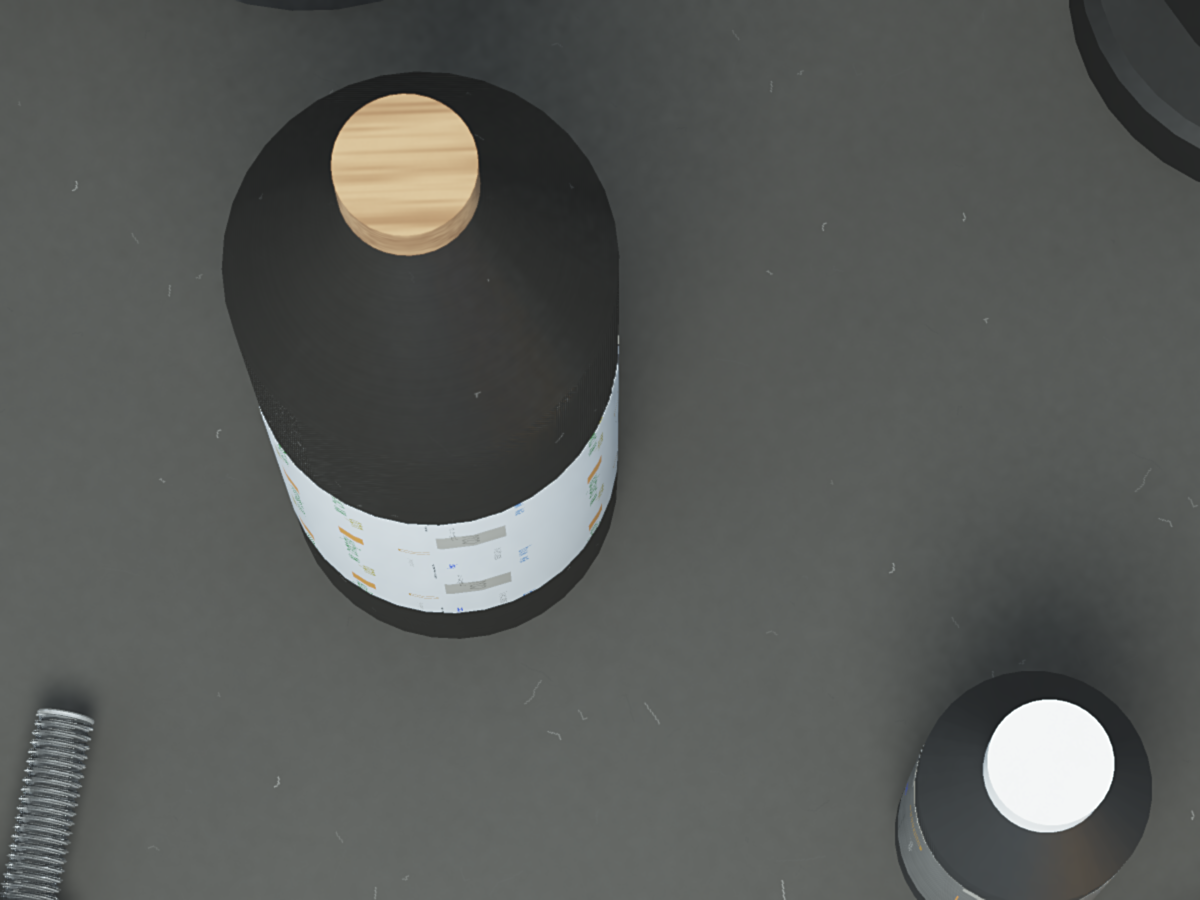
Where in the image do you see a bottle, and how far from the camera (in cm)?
(1024, 794), 107.2 cm

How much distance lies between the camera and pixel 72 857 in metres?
1.204

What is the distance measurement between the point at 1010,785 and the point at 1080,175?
0.233m

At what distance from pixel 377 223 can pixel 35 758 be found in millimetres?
318

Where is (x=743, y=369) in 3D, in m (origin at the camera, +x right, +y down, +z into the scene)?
(0.039, -0.022, 1.232)

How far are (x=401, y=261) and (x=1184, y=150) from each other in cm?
34.9

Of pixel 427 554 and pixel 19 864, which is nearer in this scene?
pixel 427 554

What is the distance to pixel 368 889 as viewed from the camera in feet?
3.942

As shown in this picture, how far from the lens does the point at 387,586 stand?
115.5 cm

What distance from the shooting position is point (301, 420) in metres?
0.993

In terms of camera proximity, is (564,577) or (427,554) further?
(564,577)

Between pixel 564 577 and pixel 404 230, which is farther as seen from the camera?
pixel 564 577

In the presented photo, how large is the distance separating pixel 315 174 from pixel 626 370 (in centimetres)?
28.2

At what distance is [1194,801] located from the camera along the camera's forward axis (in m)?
1.206

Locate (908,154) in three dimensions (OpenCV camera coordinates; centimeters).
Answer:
(8.5, -8.2, 124.4)

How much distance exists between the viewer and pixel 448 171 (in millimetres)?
921

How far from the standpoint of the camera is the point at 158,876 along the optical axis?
1.202m

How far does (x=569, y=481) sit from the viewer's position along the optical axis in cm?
108.3
